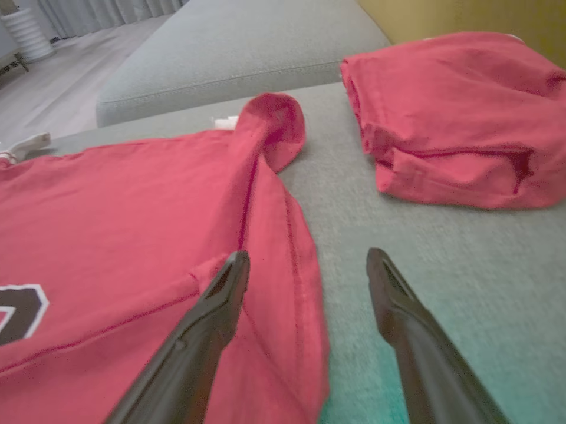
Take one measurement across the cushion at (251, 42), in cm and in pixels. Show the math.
Real span ≈ 48.8 cm
Edge pixels: (119, 68), (371, 20)
Span in the image = sqrt((371 - 119)^2 + (68 - 20)^2) = 257 px
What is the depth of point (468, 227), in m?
0.146
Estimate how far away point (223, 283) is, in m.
0.091
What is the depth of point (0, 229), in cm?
18.4
